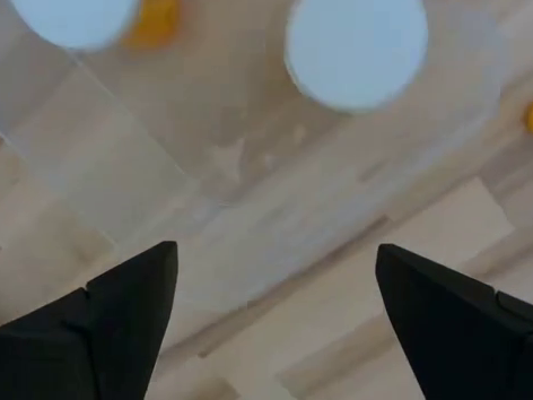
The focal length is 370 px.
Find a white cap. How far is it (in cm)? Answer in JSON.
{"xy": [80, 20], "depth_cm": 11.7}
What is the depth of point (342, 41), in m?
0.116
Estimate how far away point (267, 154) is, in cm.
20.0
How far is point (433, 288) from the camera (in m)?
0.080
